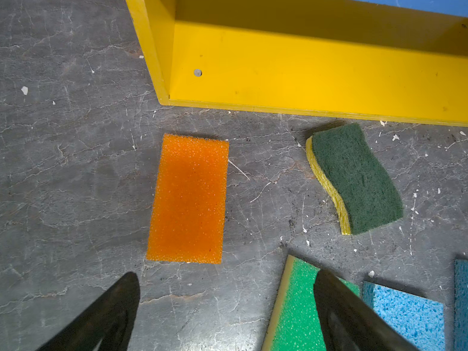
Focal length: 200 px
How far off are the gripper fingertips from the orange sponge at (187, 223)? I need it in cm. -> 10.1 cm
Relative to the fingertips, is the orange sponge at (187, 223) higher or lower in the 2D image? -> higher
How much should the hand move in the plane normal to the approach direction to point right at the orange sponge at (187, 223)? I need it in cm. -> left 3.8 cm / down 3.7 cm
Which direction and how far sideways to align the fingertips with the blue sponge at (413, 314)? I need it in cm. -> right 18.2 cm
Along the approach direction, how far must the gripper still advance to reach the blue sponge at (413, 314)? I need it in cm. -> 5.5 cm
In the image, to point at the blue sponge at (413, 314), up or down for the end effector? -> down
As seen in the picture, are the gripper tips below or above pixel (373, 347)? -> above
